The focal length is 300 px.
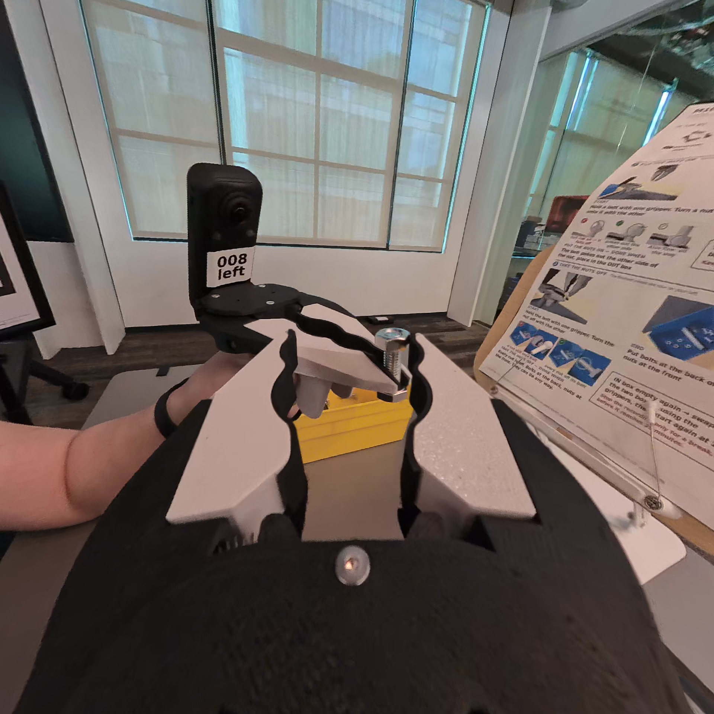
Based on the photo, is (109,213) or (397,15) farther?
(397,15)

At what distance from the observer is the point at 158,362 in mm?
2156

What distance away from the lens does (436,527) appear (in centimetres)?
5.8

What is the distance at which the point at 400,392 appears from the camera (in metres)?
0.165

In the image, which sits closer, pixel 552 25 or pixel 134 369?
pixel 134 369

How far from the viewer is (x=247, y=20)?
2.091 metres

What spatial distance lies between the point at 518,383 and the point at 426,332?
284.8cm

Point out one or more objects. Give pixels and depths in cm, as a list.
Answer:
- wooden stand (515, 318): 43.8 cm
- silver nut (398, 395): 16.4 cm
- bolt (394, 347): 15.1 cm

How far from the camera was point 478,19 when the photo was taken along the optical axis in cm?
263.7

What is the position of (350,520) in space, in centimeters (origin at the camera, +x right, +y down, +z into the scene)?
(-0.8, 20.7, 38.0)

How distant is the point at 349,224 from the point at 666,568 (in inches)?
120.35

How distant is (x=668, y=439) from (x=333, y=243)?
298.3cm

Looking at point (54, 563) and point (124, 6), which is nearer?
point (54, 563)

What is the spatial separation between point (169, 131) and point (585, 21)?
3.207 metres

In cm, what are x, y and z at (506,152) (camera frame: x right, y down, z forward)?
(140.5, -192.3, 281.9)

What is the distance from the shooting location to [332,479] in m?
0.435

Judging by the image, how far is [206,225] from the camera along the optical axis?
192mm

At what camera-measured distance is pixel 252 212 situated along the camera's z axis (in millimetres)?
207
